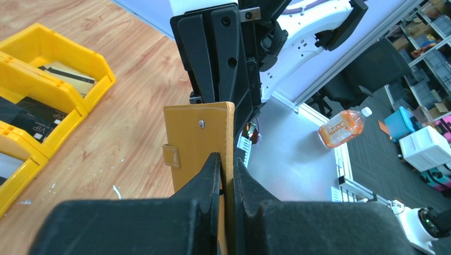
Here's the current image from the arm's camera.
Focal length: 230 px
how wide would u say the orange drink bottle is
Report lengths in inches. Leave out the unit.
=> 3.9
The yellow bins are how far from the camera, in inches? Leave out the unit.
=> 17.9
Please, the length of the orange drink bottle, in inches? Leave out the unit.
=> 7.9
How much is the distance from the yellow bins at column 77, row 105 to the card holder at column 197, row 138, in inches? Leave out the unit.
=> 15.4
